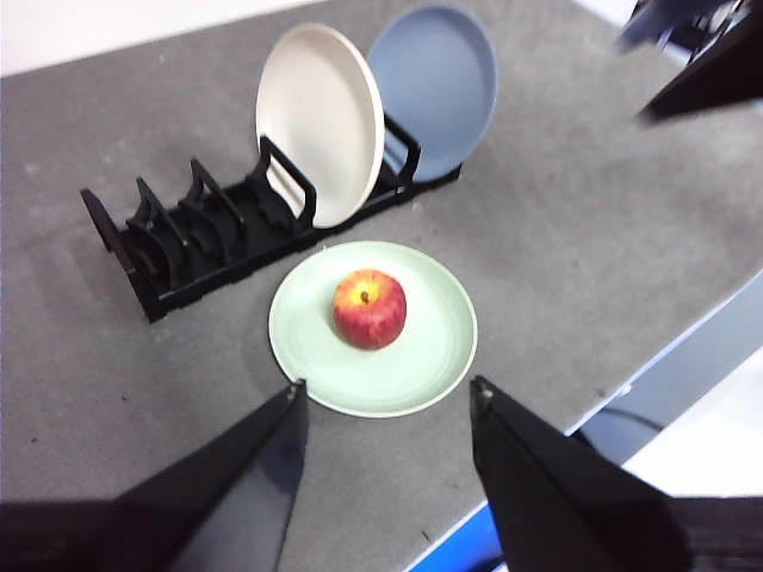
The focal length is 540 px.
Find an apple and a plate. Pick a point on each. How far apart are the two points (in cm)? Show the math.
Apple: pixel (367, 308), depth: about 48.1 cm
Plate: pixel (429, 359), depth: about 52.3 cm
Offset across the image: about 7.8 cm
Depth offset = 52.3 - 48.1 = 4.2 cm
Total distance = sqrt(offset across the image^2 + depth offset^2) = sqrt(7.8^2 + 4.2^2) = 8.9 cm
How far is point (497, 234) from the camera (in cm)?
63.9
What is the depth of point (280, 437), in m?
0.106
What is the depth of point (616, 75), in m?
0.868
